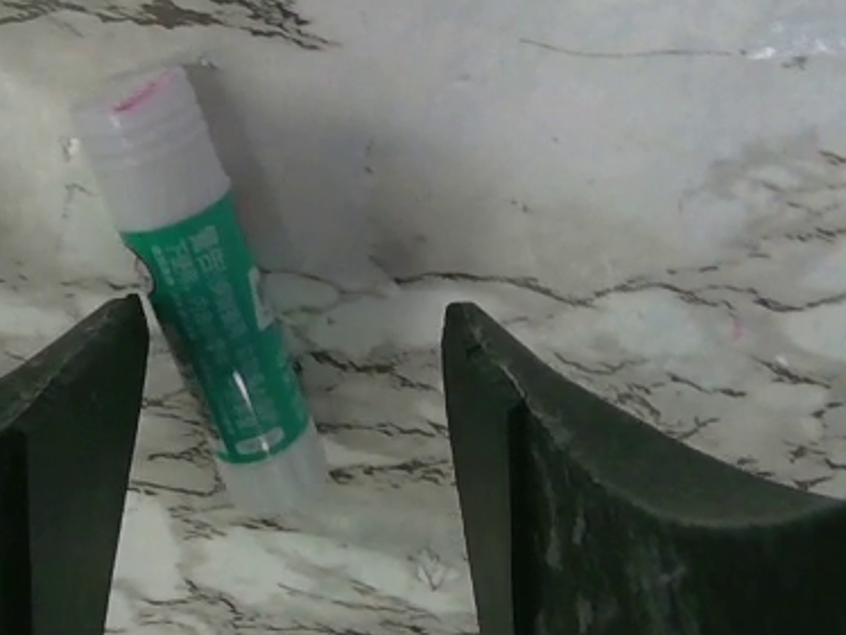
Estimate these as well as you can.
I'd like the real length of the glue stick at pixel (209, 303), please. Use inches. Approx. 3.3 inches.
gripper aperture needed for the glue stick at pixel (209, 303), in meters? Approx. 0.018 meters.
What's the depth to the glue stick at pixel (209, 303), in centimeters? Approx. 14.8 centimeters.
